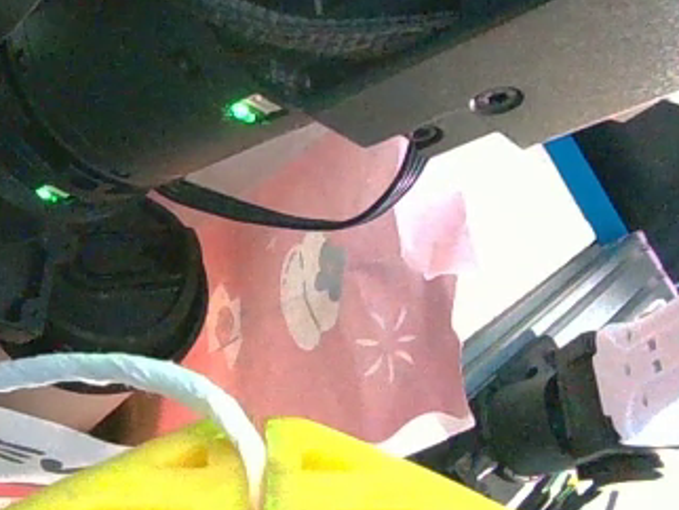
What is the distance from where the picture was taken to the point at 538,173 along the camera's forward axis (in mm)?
767

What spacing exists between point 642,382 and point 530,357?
19.9 centimetres

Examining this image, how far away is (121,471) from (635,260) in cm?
79.2

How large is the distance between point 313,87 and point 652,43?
4.3 centimetres

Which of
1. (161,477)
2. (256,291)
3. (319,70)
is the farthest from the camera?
(256,291)

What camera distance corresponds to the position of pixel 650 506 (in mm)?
705

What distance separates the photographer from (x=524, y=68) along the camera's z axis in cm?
10.4

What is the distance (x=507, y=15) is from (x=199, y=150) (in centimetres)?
7.3

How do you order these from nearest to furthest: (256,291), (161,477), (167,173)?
1. (161,477)
2. (167,173)
3. (256,291)

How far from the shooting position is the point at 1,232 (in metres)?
0.18

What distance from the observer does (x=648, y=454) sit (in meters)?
0.49

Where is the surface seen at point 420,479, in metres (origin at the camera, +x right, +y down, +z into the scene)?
(0.007, 0.020, 0.079)

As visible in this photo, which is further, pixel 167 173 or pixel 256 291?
pixel 256 291

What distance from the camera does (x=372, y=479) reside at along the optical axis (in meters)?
0.08

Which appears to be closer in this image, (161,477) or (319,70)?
(161,477)

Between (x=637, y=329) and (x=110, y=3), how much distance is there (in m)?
0.38

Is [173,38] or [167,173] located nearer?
[173,38]

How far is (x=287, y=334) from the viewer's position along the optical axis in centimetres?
28.5

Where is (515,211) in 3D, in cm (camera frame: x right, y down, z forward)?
(14.9, -3.9, 72.5)

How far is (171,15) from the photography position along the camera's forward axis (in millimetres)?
125

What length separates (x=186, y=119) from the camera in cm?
14.0

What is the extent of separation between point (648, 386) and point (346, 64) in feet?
1.26

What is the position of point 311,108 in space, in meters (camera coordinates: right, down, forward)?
(-0.004, -0.021, 0.114)
